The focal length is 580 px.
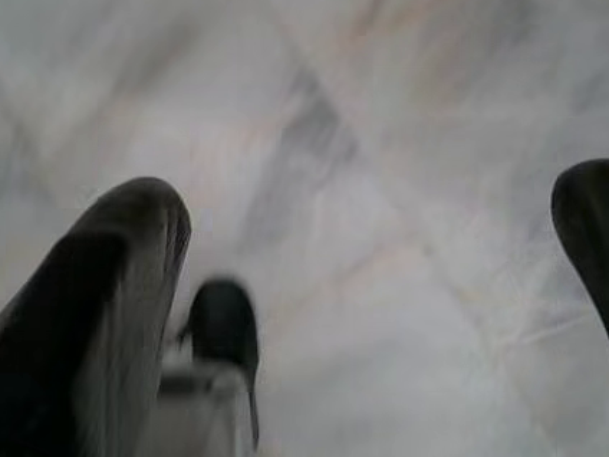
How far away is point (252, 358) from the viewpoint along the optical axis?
63.2cm

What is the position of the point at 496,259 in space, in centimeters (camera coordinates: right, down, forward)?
(21.9, 3.4, 67.5)

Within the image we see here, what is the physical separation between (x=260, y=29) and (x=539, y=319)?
46.3 cm

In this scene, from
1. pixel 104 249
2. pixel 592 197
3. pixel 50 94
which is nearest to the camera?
pixel 104 249

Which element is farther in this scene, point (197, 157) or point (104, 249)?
point (197, 157)

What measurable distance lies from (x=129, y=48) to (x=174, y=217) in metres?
0.62

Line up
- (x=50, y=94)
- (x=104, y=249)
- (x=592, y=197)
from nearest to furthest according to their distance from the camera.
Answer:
1. (x=104, y=249)
2. (x=592, y=197)
3. (x=50, y=94)

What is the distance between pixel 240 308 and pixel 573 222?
22.19 inches

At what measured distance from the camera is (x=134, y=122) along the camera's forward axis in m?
0.65

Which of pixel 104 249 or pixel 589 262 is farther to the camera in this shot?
pixel 589 262

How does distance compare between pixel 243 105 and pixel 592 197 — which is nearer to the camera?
pixel 592 197

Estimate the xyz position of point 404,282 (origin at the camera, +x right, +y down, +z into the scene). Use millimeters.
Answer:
(113, 60, 669)

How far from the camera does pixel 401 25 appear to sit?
674 mm

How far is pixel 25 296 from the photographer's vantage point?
6.7 cm

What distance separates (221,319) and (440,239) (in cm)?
26.2

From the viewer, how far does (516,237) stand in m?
0.68

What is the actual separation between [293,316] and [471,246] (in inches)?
8.59

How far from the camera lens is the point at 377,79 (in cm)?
67.0

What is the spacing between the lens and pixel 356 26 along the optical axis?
670 mm

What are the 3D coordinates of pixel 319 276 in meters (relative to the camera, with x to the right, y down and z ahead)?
(0.017, 0.054, 0.664)

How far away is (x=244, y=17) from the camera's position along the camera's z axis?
0.66 m

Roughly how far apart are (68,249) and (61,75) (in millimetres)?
658

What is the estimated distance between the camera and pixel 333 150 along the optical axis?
66.7 centimetres
